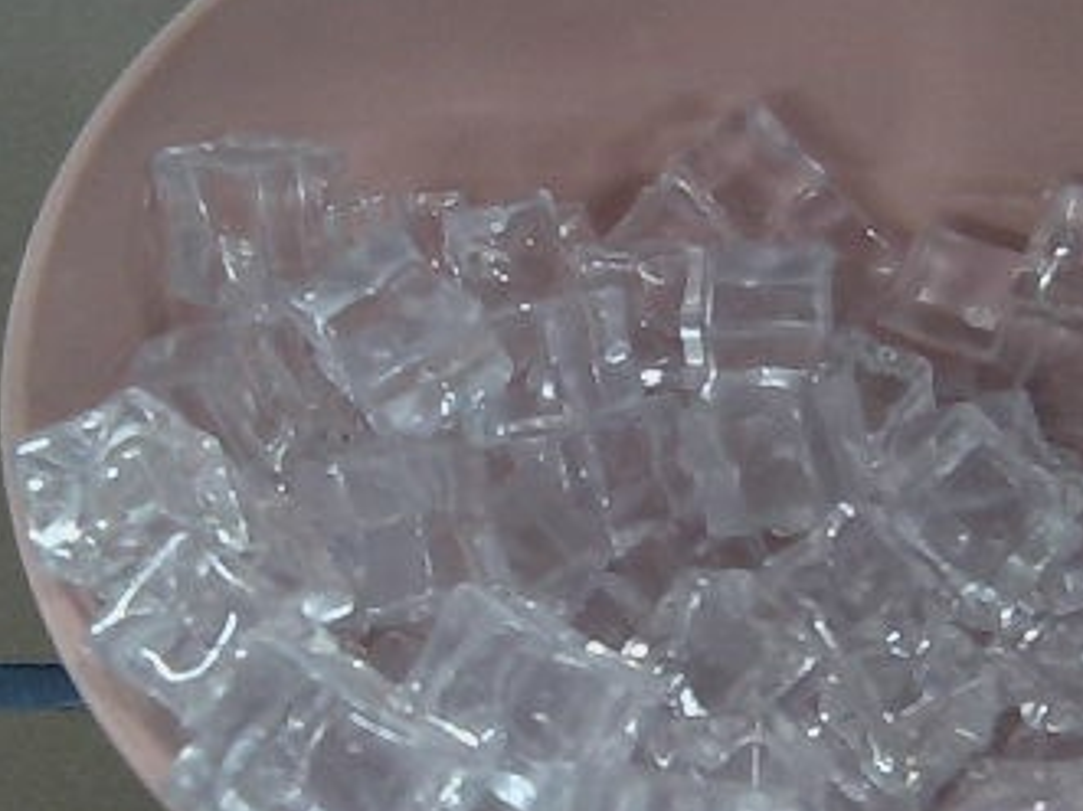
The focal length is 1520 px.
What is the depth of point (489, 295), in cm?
24.7
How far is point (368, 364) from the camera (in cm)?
22.9
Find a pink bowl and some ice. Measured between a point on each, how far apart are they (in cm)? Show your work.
Pink bowl: pixel (963, 8), depth ≈ 25.8 cm
Ice: pixel (243, 194), depth ≈ 23.3 cm
Gap in the image plane ≈ 12.1 cm
Depth gap = 25.8 − 23.3 = 2.5 cm
Straight-line distance = √(gap in the image plane² + depth gap²) = √(12.1² + 2.5²) = 12.4 cm
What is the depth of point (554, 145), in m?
0.272
